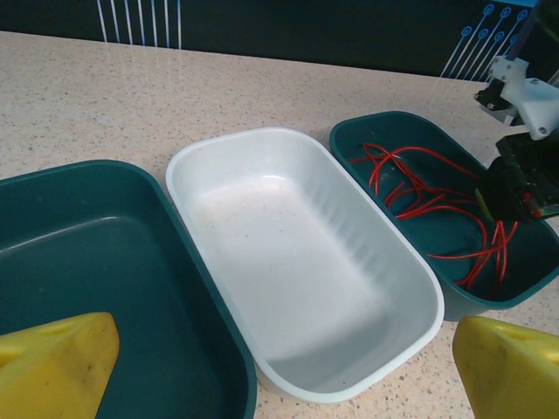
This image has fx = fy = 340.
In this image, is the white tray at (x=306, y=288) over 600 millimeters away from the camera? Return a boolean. False
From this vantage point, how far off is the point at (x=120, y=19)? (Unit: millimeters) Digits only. 501
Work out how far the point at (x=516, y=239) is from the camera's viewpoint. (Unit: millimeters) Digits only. 362
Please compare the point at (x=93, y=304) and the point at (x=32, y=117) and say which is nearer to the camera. point at (x=93, y=304)
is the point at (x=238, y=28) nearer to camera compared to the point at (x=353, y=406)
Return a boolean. False
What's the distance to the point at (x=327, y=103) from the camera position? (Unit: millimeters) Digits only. 525
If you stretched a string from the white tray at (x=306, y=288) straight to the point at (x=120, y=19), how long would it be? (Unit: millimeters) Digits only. 479
